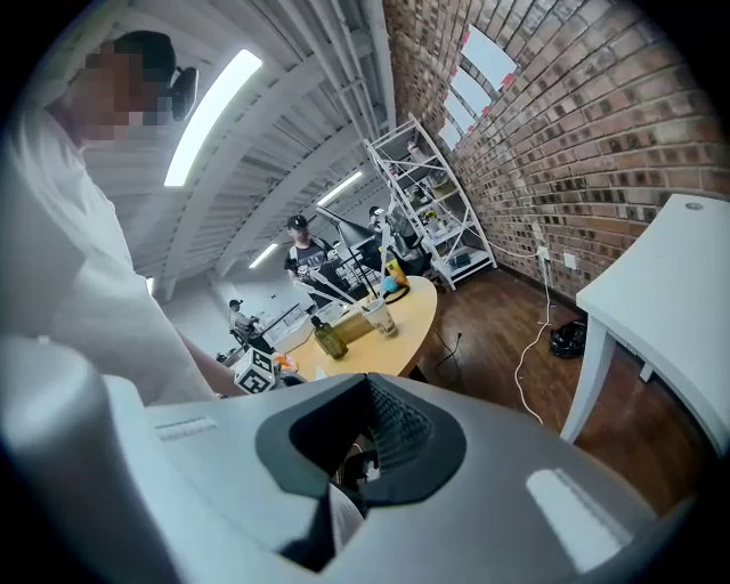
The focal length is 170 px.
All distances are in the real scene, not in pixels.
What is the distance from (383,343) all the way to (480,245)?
7.131ft

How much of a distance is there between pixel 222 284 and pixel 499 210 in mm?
5909

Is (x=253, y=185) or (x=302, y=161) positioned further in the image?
(x=302, y=161)

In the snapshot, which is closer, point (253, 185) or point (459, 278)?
point (459, 278)

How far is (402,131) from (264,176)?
7.903ft

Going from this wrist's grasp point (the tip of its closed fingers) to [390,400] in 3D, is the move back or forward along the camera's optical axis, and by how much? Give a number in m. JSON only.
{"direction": "back", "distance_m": 0.028}

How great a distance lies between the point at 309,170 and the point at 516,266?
11.584ft

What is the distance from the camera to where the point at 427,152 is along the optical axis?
5.457 ft

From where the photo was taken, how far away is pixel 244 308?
4182 millimetres

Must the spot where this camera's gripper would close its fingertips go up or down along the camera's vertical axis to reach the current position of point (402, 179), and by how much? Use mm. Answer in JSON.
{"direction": "up", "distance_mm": 1305}

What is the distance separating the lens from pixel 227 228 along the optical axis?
3.017 meters

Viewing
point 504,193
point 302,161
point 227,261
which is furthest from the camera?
point 227,261

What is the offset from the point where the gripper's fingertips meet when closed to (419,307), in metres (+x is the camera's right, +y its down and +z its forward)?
(0.175, 0.003, 0.424)

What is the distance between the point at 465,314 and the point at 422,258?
0.889 m

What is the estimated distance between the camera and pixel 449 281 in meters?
1.968

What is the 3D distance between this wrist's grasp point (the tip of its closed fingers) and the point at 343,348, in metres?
0.453

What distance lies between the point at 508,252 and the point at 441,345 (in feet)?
3.634

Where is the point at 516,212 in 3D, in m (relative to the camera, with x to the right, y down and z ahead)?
(1.102, -0.568, 0.962)

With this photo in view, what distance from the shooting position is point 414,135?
5.172 feet

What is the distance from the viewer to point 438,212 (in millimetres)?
2014

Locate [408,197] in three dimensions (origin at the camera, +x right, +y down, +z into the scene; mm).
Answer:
(528, -1139, 1945)

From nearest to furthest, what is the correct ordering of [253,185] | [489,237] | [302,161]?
[489,237] → [253,185] → [302,161]

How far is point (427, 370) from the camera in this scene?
46.21 inches

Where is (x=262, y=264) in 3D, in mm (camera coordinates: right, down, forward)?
(-2942, -739, 4451)

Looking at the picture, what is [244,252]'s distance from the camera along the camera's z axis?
13.328 ft

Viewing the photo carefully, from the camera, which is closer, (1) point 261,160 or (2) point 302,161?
(1) point 261,160

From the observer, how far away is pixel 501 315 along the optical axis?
116.3 centimetres
